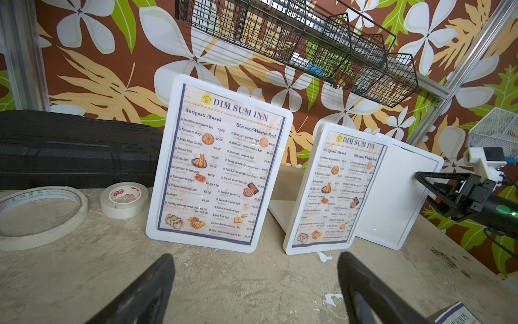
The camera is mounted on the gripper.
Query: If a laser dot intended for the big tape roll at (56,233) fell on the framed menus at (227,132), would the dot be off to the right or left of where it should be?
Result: right
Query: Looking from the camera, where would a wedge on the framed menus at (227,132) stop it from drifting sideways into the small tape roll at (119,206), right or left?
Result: left
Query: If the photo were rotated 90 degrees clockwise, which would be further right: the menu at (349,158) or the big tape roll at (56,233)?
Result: the menu
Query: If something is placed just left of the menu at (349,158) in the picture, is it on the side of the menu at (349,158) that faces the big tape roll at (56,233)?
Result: yes
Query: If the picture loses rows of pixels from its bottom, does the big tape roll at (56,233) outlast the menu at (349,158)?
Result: no
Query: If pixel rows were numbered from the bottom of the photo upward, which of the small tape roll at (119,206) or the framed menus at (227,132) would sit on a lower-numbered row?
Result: the small tape roll
